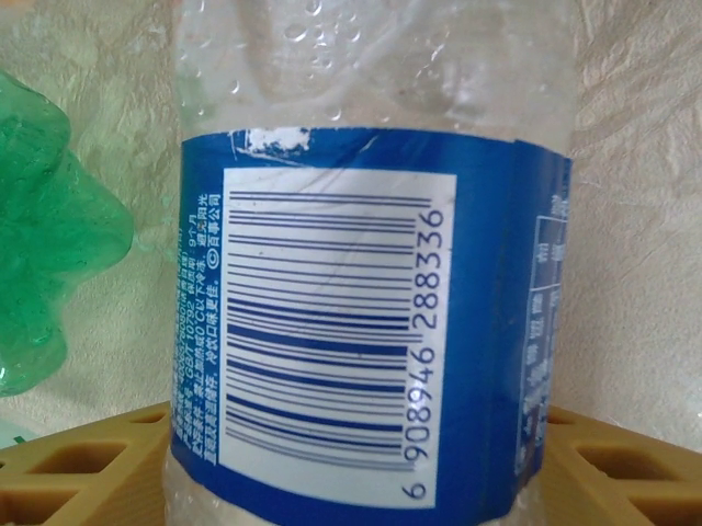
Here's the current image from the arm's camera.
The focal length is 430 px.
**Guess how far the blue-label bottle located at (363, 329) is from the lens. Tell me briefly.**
50 mm from the camera.

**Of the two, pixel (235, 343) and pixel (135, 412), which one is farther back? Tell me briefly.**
Pixel (135, 412) sits farther back.

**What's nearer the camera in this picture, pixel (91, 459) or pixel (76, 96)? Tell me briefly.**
It's pixel (91, 459).

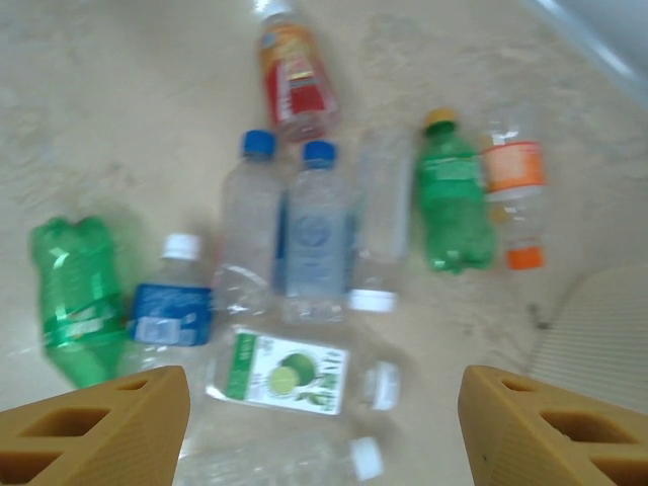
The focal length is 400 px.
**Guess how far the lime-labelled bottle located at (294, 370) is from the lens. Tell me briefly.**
327 mm from the camera.

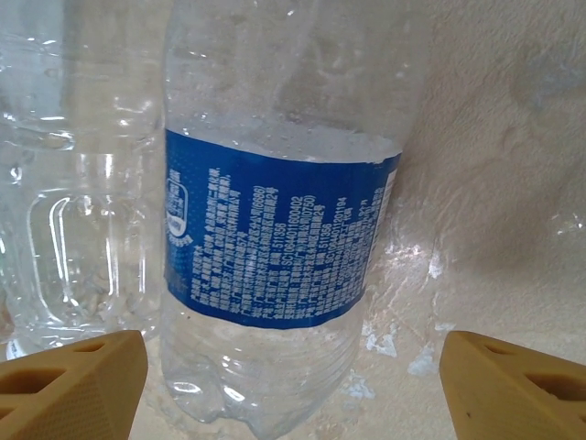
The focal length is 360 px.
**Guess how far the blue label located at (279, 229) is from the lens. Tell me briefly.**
74 mm from the camera.

